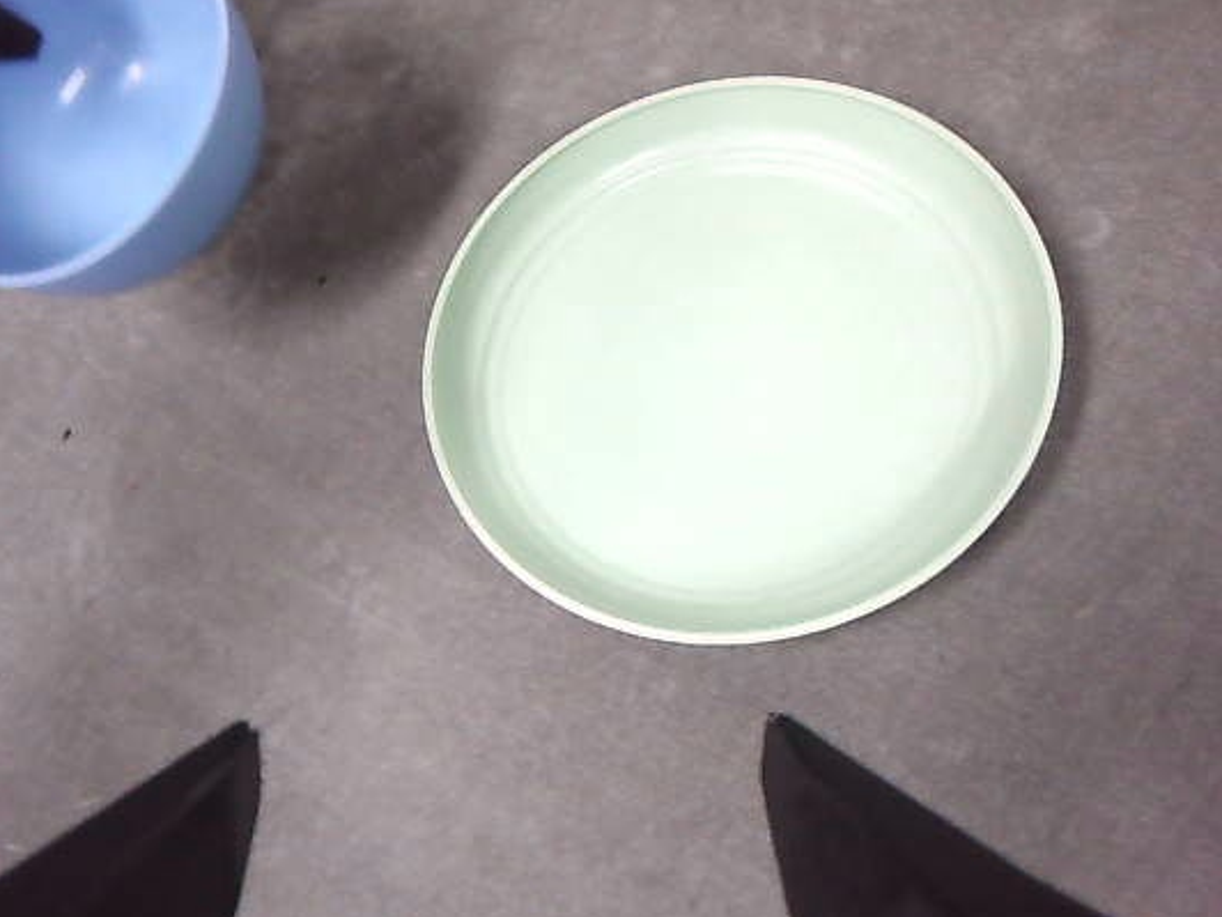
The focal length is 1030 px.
Before I pick it up, is the green plate wider than 10cm? Return a boolean.
True
how far the green plate near (745, 348) from the blue bowl near (81, 168)
Use cm. Round it.
I get 26cm.
I'd like the distance from the camera to the green plate. Use cm. Round it.
It's roughly 35cm from the lens.
In this picture, how far from the camera is the blue bowl, in cm? Round it.
The depth is 40cm.
